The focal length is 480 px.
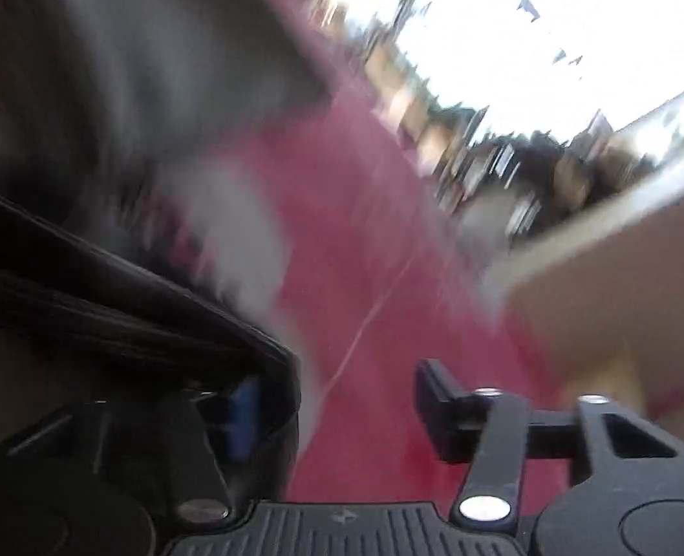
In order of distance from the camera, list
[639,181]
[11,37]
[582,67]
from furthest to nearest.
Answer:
[582,67] > [639,181] > [11,37]

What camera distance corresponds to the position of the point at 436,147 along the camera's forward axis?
2.120 metres

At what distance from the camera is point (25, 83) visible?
170 mm

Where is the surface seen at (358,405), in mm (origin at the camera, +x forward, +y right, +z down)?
(292, 10, 79)

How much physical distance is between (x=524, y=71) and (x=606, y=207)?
1.381 m

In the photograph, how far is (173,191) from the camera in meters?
0.245

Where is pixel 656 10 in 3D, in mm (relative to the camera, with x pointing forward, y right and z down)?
(2160, 1950, -1639)

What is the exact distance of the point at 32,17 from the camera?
0.163m

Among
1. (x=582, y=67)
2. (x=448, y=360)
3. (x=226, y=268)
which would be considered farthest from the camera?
(x=582, y=67)

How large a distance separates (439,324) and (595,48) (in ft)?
9.402

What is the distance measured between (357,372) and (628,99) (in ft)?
10.029

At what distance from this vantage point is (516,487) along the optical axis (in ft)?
0.210

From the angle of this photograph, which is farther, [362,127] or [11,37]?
[362,127]

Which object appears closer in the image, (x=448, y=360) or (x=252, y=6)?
(x=252, y=6)

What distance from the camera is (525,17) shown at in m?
2.398

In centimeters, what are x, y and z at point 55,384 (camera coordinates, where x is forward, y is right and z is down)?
(14.3, -10.0, 3.8)

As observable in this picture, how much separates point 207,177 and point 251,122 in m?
0.042

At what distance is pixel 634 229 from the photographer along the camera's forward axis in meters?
1.331

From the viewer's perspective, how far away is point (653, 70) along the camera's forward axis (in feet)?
7.704

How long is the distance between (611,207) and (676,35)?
1.809m

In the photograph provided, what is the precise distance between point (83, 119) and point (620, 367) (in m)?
1.565

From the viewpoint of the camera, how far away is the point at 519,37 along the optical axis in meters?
2.457

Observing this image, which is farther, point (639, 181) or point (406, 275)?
point (639, 181)
